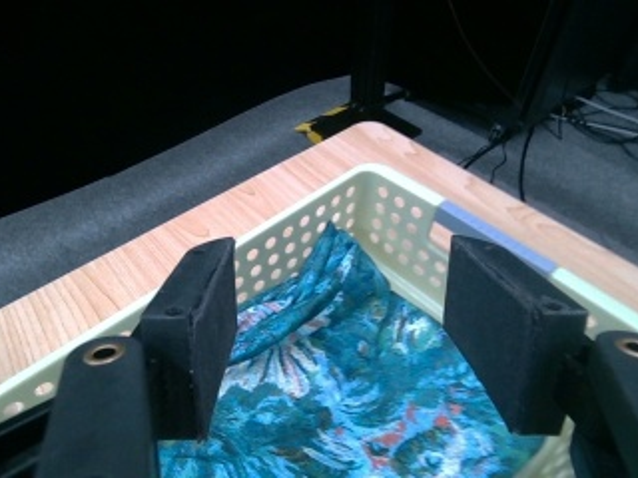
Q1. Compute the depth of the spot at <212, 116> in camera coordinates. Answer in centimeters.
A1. 135.6 centimeters

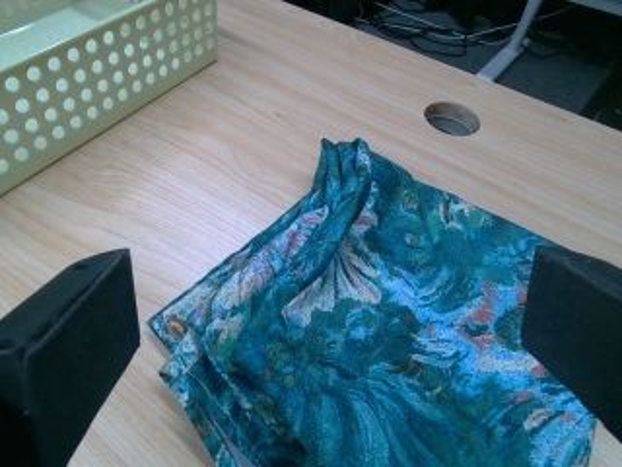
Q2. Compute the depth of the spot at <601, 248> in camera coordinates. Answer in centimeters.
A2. 30.6 centimeters

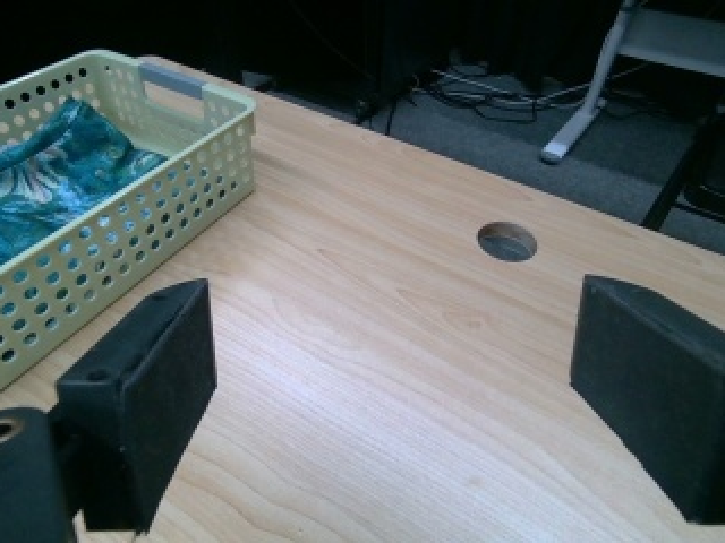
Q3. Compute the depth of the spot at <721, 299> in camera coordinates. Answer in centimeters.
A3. 38.0 centimeters

